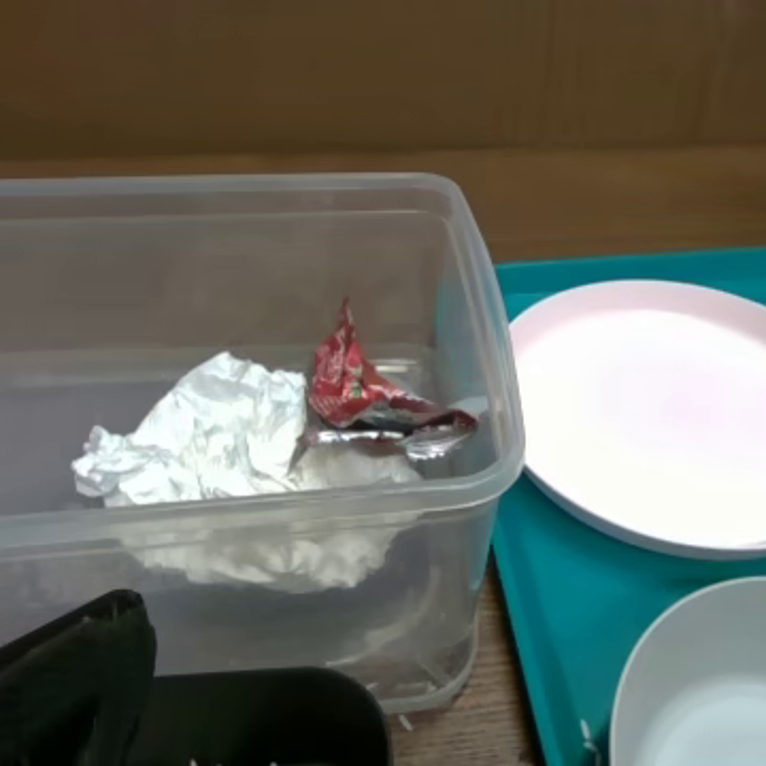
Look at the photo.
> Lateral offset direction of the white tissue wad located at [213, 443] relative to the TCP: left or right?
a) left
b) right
a) left
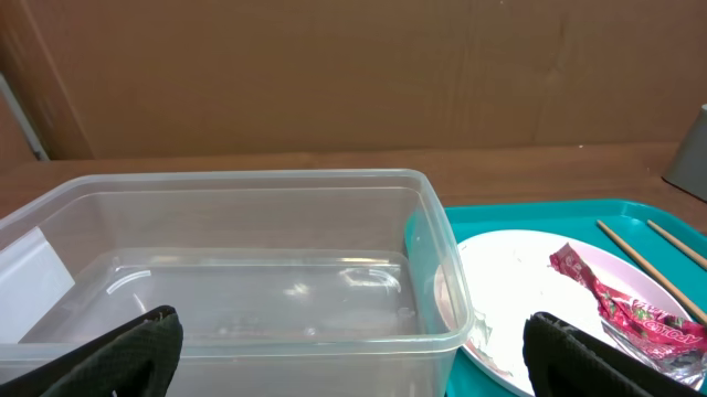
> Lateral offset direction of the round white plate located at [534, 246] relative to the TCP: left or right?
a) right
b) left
a) right
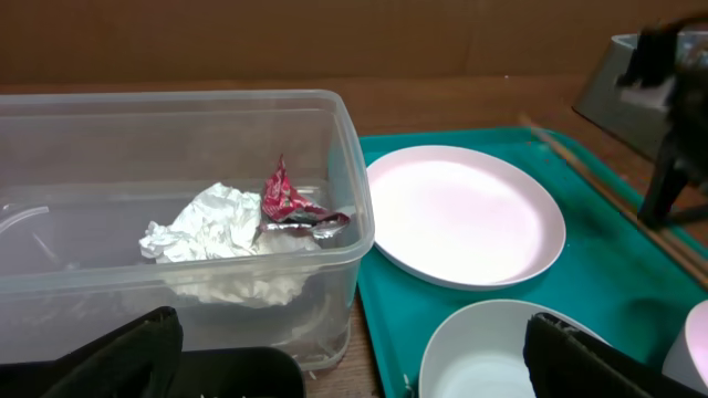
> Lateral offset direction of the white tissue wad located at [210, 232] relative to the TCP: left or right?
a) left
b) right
a) left
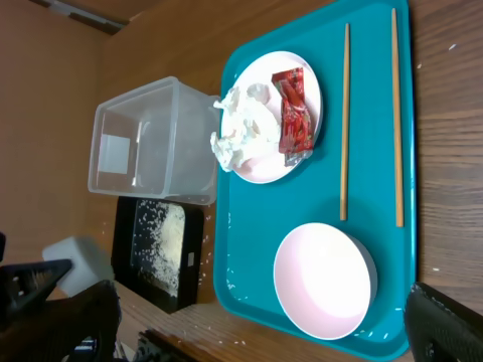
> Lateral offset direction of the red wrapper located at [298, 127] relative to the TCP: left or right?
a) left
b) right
b) right
